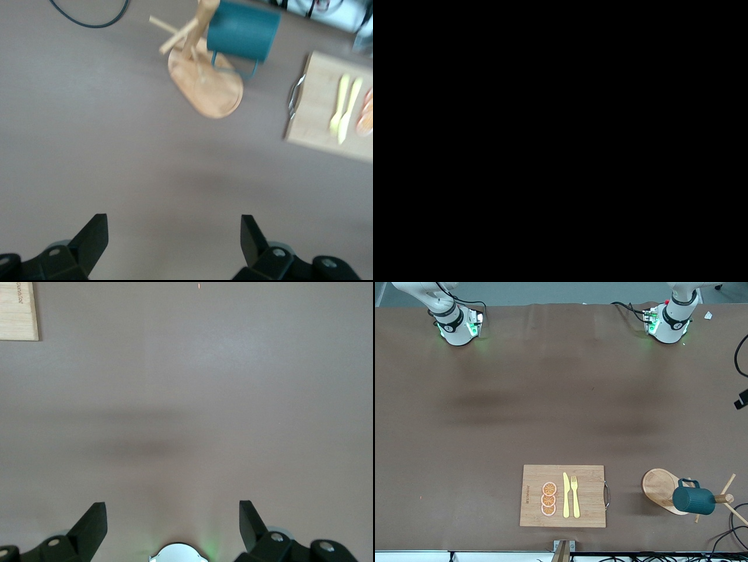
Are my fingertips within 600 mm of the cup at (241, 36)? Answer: Yes
